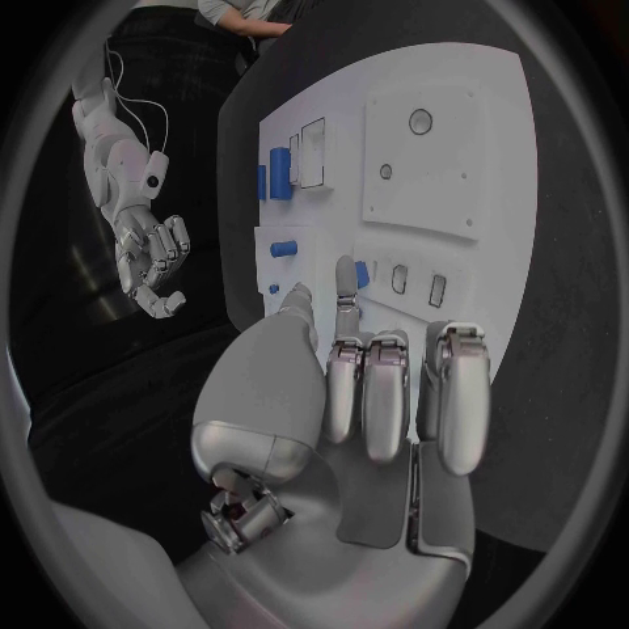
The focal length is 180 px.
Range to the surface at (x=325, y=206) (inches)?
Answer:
About 8.3 inches from the camera.
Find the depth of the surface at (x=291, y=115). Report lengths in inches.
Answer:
The camera is 8.2 inches from the surface at (x=291, y=115).
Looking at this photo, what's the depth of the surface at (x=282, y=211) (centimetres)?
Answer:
About 26.8 centimetres.
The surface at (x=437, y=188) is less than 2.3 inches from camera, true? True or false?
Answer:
False.
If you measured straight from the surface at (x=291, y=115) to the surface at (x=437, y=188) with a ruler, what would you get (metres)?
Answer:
Somewhere around 0.231 metres.
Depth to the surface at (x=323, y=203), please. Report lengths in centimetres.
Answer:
Estimated at 21.2 centimetres.
